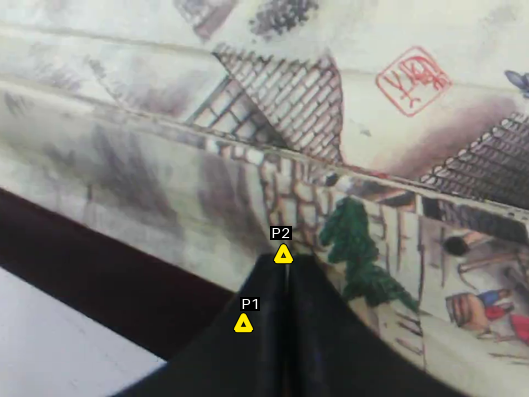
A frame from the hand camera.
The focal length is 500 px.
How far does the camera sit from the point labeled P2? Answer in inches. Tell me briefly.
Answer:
Depth: 4.7 in.
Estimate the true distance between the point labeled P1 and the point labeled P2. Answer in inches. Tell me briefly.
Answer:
About 1.5 in, straight-line.
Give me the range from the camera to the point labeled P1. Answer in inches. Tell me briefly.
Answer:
Roughly 3.3 in from the viewpoint.
